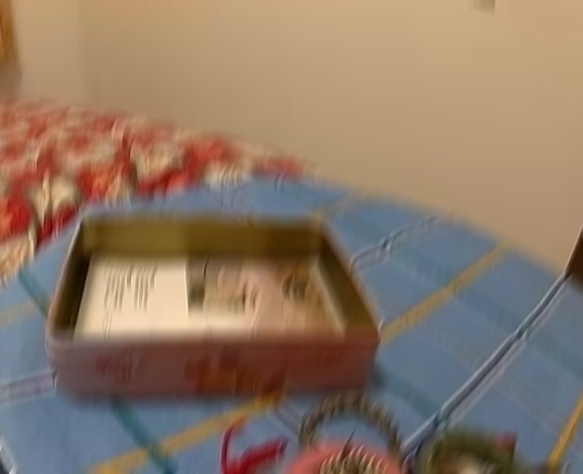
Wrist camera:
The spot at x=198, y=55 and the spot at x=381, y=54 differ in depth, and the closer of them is the spot at x=381, y=54.
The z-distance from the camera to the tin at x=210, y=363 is 0.24 m.
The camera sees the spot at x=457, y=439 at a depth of 0.22 m.
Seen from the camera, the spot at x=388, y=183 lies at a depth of 1.50 m.
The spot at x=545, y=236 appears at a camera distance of 1.23 m.
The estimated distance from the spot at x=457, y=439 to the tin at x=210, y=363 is 0.14 m.
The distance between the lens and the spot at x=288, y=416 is 0.25 m.
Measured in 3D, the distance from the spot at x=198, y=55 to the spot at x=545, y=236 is 1.43 m.
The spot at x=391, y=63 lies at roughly 1.36 m from the camera.
